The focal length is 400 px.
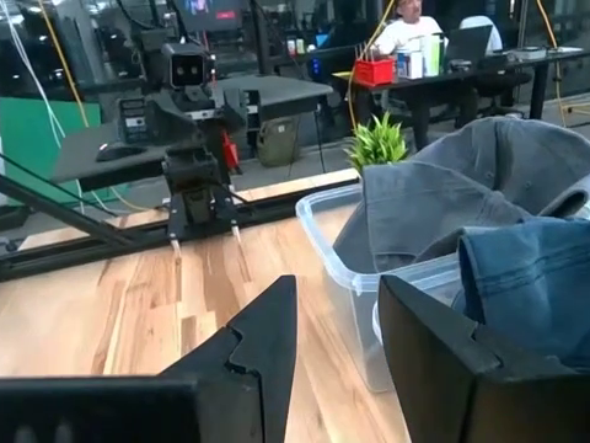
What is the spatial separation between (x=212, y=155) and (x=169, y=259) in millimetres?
189

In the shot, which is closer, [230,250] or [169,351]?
[169,351]

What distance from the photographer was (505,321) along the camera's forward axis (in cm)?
24.7

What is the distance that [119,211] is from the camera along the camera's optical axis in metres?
1.02

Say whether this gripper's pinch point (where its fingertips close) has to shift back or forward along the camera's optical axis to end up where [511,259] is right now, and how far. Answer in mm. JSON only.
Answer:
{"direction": "forward", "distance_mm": 140}

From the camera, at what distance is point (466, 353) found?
2.46 inches

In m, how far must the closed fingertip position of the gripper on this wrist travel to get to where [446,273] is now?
0.21

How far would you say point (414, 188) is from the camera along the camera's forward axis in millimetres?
439

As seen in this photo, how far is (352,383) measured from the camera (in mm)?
398

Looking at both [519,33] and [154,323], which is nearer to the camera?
[154,323]

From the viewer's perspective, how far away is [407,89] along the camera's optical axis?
2.57m

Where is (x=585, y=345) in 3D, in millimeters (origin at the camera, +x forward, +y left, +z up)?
(239, -181, -77)

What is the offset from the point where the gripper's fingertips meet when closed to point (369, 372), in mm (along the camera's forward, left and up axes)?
(266, -57, -125)

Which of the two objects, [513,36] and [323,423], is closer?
[323,423]

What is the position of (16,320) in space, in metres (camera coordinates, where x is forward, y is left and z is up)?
(0.571, 0.397, -0.141)

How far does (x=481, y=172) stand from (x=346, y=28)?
3668 millimetres

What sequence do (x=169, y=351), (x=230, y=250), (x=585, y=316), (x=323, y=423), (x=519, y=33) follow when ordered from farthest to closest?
(x=519, y=33)
(x=230, y=250)
(x=169, y=351)
(x=323, y=423)
(x=585, y=316)

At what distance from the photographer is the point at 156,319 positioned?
53.2 centimetres

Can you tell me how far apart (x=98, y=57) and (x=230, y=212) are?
128.53 inches

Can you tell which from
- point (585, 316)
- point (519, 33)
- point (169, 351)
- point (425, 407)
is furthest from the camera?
point (519, 33)

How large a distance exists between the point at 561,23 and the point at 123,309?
195.64 inches

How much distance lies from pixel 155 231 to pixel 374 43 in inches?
85.26

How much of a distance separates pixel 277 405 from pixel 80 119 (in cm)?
373.0

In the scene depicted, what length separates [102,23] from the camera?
3223 mm

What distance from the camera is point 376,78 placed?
2269 mm

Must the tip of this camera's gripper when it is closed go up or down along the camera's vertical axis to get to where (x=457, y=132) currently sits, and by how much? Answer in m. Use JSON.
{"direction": "up", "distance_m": 0.122}

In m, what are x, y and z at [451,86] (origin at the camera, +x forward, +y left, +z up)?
(2.687, -1.078, 0.925)
